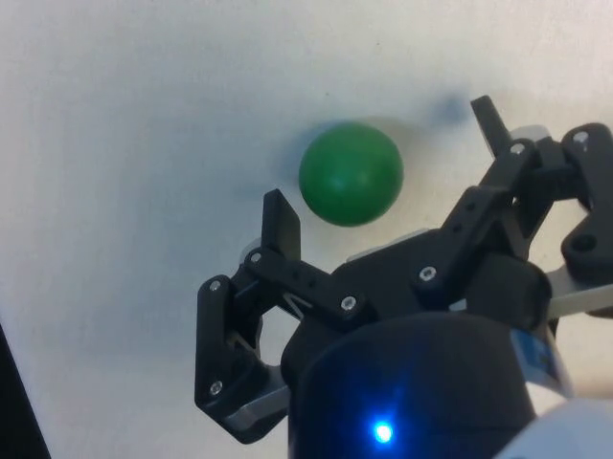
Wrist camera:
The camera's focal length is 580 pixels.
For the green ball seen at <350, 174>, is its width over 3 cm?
Yes
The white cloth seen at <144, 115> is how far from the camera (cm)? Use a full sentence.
The camera sees the white cloth seen at <144, 115> at a depth of 25.7 cm.
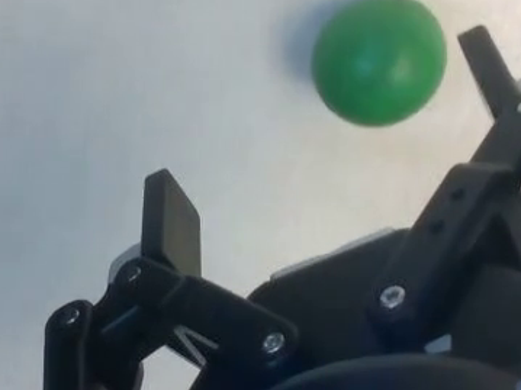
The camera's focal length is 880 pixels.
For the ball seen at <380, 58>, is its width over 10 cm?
No
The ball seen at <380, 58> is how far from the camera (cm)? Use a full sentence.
The camera sees the ball seen at <380, 58> at a depth of 27.6 cm.
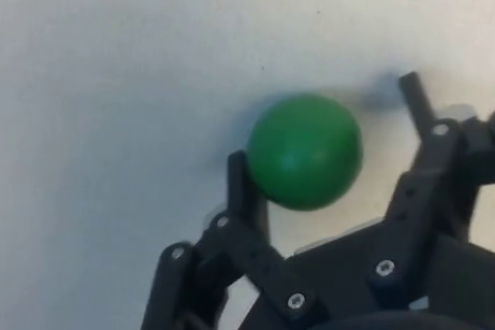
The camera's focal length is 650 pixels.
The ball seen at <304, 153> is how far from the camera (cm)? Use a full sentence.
The camera sees the ball seen at <304, 153> at a depth of 22.0 cm.
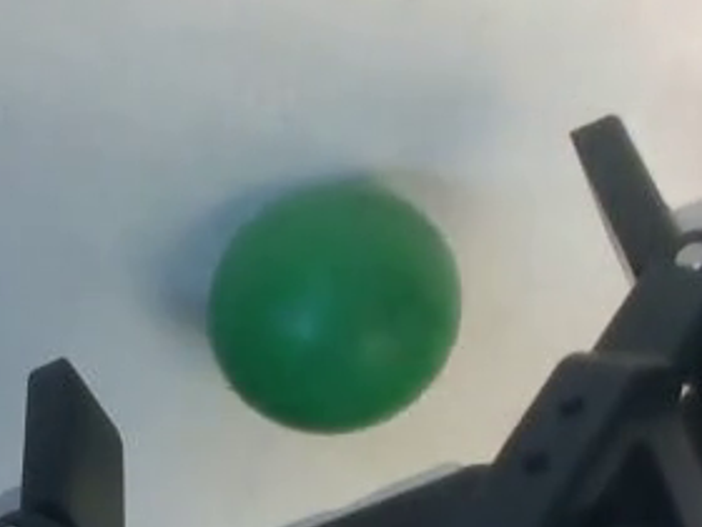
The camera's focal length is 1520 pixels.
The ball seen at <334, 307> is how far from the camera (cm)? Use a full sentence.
The camera sees the ball seen at <334, 307> at a depth of 24.7 cm.
